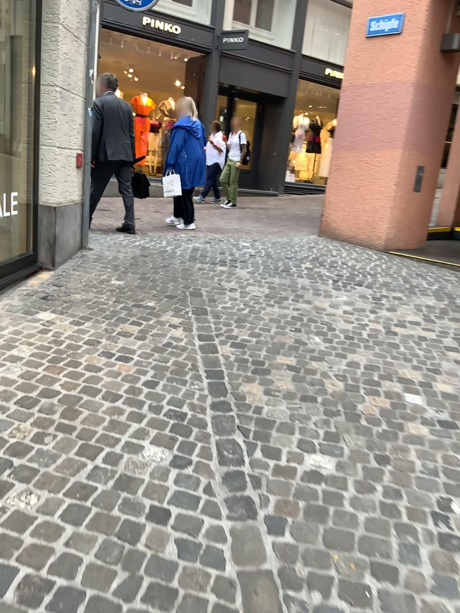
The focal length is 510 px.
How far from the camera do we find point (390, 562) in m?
1.69

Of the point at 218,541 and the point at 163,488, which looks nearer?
the point at 218,541

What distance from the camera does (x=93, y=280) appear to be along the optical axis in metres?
4.11

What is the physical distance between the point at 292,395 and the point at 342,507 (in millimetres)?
839

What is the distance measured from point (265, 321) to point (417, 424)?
1.40m

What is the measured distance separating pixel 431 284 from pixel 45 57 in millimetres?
3781

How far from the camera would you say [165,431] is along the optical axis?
228 cm

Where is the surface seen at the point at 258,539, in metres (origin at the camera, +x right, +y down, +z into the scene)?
(0.10, 0.82, 1.75)

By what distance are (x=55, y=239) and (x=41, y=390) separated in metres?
2.11

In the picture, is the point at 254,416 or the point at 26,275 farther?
the point at 26,275

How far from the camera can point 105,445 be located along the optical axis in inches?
82.6

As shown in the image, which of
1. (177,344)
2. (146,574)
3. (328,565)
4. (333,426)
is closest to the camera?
(146,574)

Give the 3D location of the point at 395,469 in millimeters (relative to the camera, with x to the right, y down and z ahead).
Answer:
(700, 714, 2160)

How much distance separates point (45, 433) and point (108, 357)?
795 mm

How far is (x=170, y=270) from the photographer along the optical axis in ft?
15.2

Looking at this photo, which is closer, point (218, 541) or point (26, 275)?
point (218, 541)

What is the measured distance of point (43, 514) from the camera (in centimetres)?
170

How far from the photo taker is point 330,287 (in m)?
4.47

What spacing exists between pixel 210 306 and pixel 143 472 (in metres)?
1.98

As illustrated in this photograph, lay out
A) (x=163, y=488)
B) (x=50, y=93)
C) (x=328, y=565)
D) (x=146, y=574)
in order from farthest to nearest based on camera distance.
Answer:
1. (x=50, y=93)
2. (x=163, y=488)
3. (x=328, y=565)
4. (x=146, y=574)

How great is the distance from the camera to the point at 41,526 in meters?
1.66

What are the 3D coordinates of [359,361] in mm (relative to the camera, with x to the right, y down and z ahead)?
(796, 378, 3135)

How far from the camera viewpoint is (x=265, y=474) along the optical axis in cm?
208
